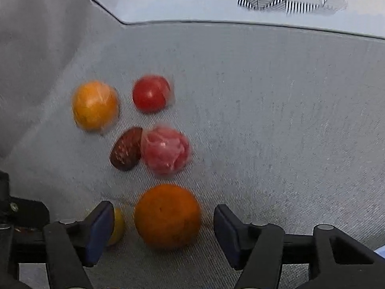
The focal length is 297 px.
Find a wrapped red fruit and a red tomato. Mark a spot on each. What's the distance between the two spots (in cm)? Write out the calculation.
Wrapped red fruit: at (166, 150), depth ≈ 18.5 cm
Red tomato: at (150, 92), depth ≈ 22.3 cm
Gap in the image plane ≈ 4.4 cm
Depth gap = 22.3 − 18.5 = 3.8 cm
Straight-line distance = √(gap in the image plane² + depth gap²) = √(4.4² + 3.8²) = 5.8 cm
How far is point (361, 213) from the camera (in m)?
0.144
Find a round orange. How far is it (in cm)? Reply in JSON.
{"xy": [167, 216], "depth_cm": 15.4}
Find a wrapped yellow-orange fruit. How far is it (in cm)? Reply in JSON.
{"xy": [94, 106], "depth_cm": 22.3}
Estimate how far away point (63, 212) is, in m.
0.204
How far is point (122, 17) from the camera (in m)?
0.334
